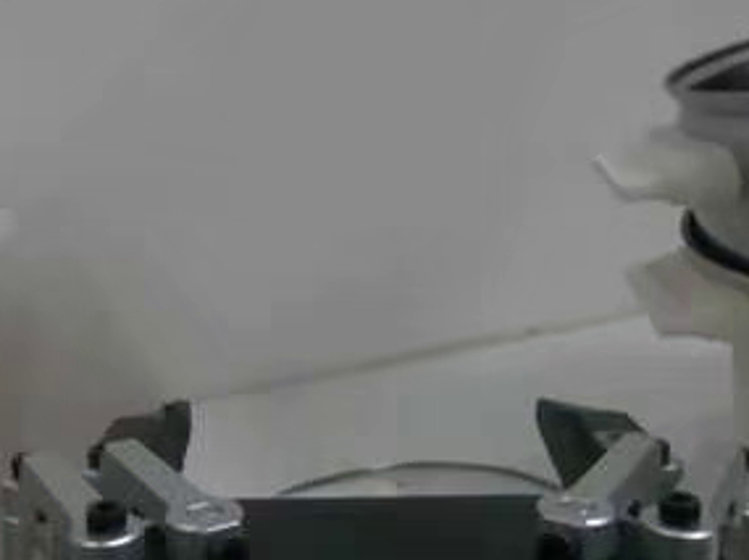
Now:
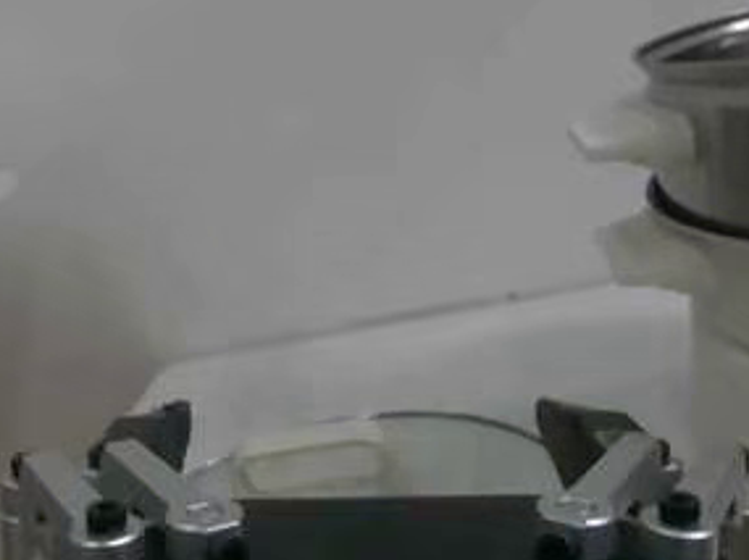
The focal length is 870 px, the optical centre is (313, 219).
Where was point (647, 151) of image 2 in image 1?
[686, 189]
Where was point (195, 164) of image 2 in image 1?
[198, 199]
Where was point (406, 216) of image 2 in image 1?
[418, 250]
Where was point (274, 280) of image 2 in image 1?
[282, 318]
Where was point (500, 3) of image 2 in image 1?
[512, 26]
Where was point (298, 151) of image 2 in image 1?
[304, 183]
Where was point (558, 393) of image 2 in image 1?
hidden
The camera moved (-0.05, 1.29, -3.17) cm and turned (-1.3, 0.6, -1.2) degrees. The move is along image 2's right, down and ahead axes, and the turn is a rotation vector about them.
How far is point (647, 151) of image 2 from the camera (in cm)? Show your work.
Match in image 1: (686, 189)
Lens distortion: small
With the camera's turn undone = (686, 189) rotated by (1.3, -0.6, 1.2) degrees = (676, 177)
Shift in x = 676 - 647 = 29 px
Pixels from centre = 676 - 313 = 363 px
Depth = (focal length * move right - pixels from centre * move ahead) / shift = (870 * (-0.05) - 363 * (-3.17)) / 29 = (-43.5 - (-1150.71)) / 29 = 1107.21 / 29 = 38.2 cm
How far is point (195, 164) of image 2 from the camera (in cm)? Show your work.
Match in image 1: (198, 199)
Lens distortion: small
With the camera's turn undone = (198, 199) rotated by (1.3, -0.6, 1.2) degrees = (189, 177)
Shift in y = 177 - 164 = 13 px
Pixels from centre = 177 - 219 = -42 px
Depth = (focal length * move down - pixels from centre * move ahead) / shift = (870 * 1.29 - (-42) * (-3.17)) / 13 = (1122.3 - 133.14) / 13 = 989.16 / 13 = 76.1 cm
